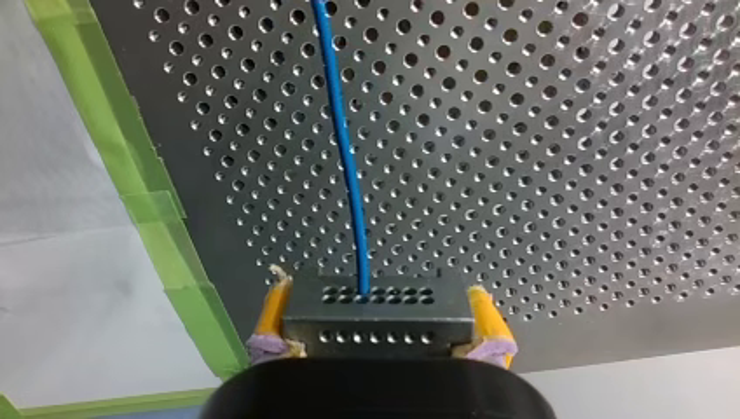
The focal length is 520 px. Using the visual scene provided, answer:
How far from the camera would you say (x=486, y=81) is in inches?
12.98

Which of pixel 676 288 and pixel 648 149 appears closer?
pixel 648 149

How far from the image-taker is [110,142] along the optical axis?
36.7cm

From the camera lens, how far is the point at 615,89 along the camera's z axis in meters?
0.329

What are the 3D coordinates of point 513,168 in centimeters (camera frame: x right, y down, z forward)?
(9.8, -3.8, 36.2)

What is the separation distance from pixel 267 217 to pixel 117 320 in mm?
188

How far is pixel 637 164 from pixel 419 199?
14.8cm

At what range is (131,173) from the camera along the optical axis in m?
0.381

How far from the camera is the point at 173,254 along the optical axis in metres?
0.420

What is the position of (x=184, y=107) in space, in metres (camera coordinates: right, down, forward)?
(-0.125, -0.077, 0.350)

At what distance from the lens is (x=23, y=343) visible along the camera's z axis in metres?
0.501

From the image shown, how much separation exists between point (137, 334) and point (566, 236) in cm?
37.9

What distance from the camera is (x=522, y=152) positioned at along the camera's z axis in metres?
0.360

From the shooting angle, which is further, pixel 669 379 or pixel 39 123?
pixel 669 379

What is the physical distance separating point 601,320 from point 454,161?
196 millimetres

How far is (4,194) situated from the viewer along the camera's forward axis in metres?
0.405

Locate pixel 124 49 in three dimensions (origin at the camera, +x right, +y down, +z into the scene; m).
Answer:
(-0.154, -0.109, 0.330)

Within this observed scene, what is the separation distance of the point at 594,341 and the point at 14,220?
486 millimetres

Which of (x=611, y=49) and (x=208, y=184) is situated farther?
(x=208, y=184)

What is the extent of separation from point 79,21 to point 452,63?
0.754 ft

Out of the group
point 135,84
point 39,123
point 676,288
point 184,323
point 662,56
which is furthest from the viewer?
point 184,323

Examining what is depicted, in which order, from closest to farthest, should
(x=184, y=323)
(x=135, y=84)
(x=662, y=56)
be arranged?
1. (x=662, y=56)
2. (x=135, y=84)
3. (x=184, y=323)

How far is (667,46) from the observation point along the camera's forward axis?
1.035 feet
